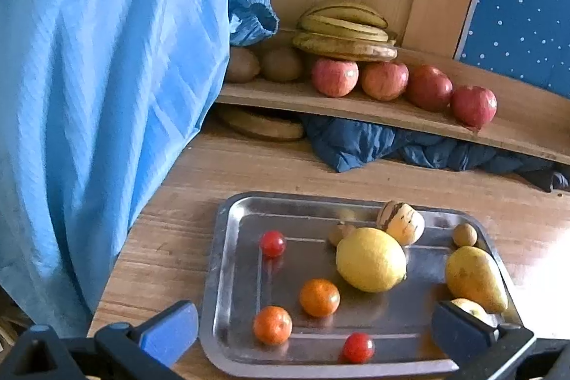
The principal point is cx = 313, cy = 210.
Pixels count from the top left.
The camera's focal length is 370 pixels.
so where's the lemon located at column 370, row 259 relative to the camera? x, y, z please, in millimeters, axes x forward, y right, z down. 318, 48, 41
